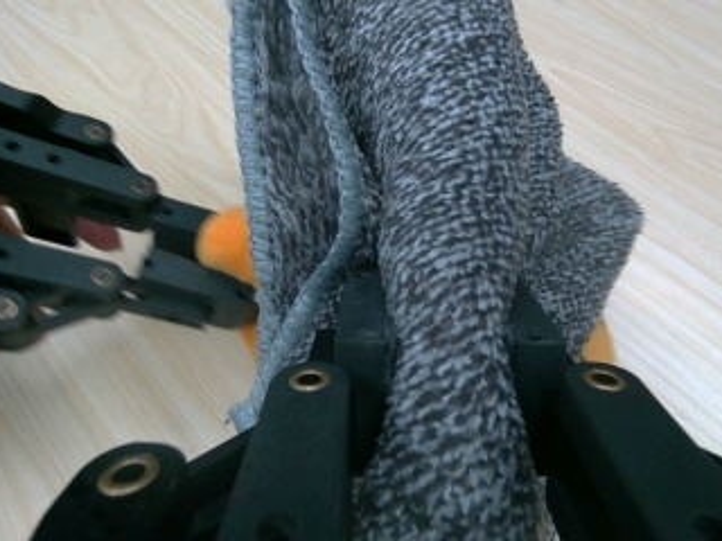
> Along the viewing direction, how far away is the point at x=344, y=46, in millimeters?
Close to 95 mm.
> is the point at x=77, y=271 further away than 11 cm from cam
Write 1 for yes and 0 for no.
1
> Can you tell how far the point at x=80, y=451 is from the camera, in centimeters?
Roughly 24.0 cm.
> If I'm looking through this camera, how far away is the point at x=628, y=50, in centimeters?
Around 30.9 cm.
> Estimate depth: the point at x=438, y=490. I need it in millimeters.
It's 65 mm away.
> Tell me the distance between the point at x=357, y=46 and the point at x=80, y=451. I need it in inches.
9.3 in
